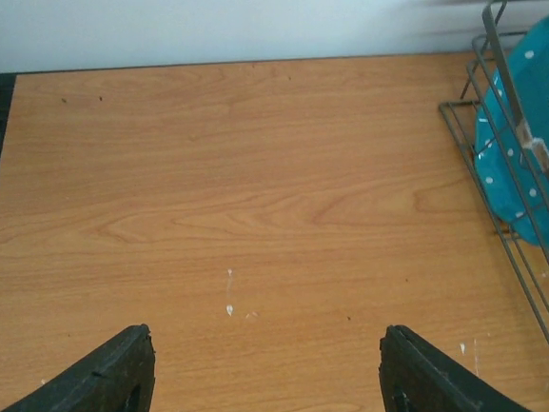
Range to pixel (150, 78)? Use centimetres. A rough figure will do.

about 43 centimeters

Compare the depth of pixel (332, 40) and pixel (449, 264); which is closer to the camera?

pixel (449, 264)

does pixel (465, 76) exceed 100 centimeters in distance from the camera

no

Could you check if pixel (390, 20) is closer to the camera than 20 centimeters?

no

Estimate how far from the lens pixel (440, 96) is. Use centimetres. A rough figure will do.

about 44 centimeters

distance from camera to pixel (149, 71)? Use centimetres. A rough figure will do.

about 43 centimeters

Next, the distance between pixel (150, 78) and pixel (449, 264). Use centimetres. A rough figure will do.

about 38 centimeters

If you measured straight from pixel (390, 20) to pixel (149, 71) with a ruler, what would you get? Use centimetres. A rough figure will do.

about 28 centimeters

